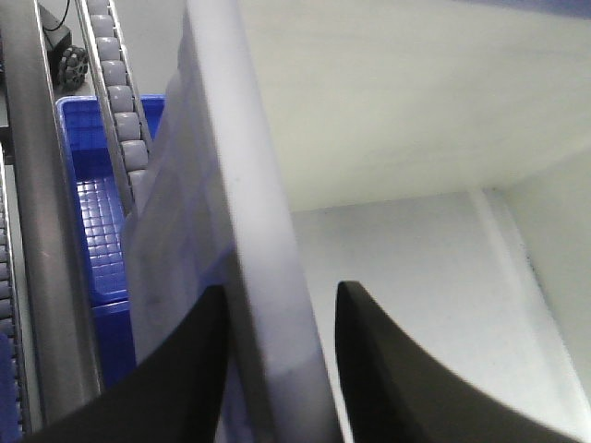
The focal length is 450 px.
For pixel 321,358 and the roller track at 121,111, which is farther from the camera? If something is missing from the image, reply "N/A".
the roller track at 121,111
